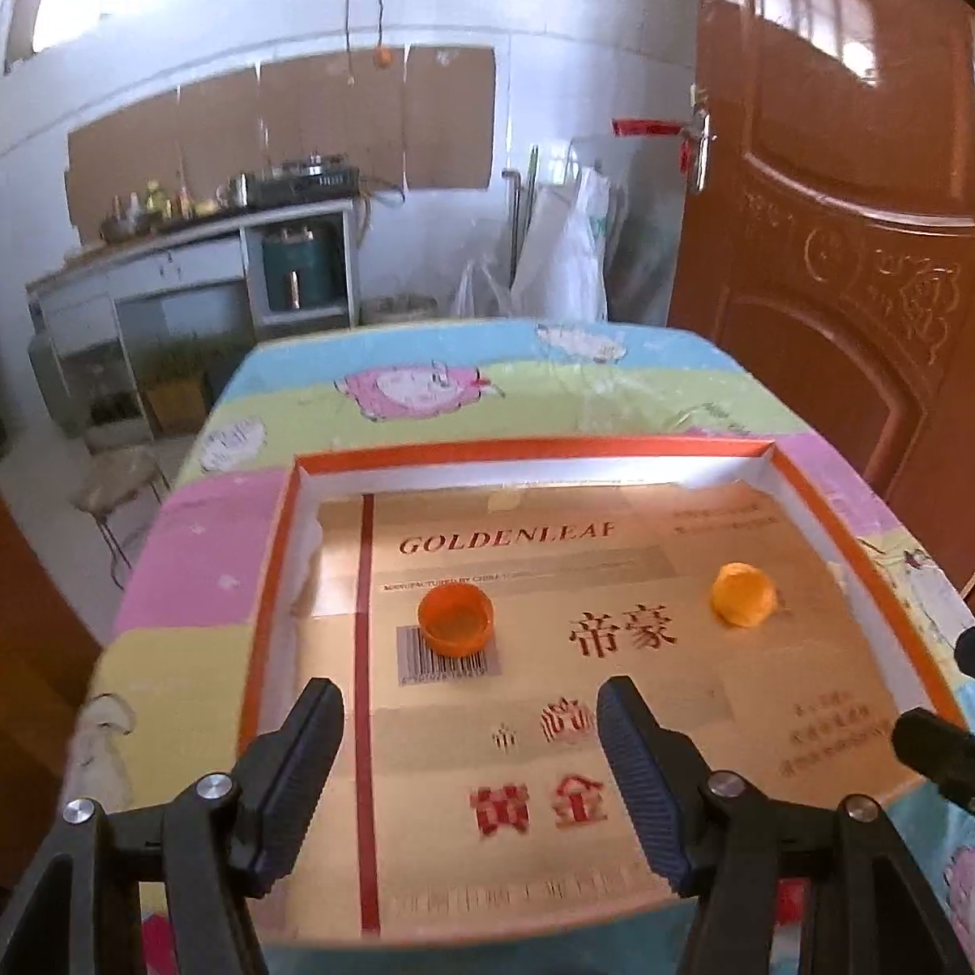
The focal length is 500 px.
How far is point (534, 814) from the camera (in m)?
0.156
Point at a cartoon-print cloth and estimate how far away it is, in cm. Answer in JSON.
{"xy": [160, 716], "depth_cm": 17.2}
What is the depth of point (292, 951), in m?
0.116
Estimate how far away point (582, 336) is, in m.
0.488
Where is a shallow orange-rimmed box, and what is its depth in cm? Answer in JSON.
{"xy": [349, 891], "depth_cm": 13.3}
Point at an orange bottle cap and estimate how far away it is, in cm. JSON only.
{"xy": [453, 610], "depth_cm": 20.0}
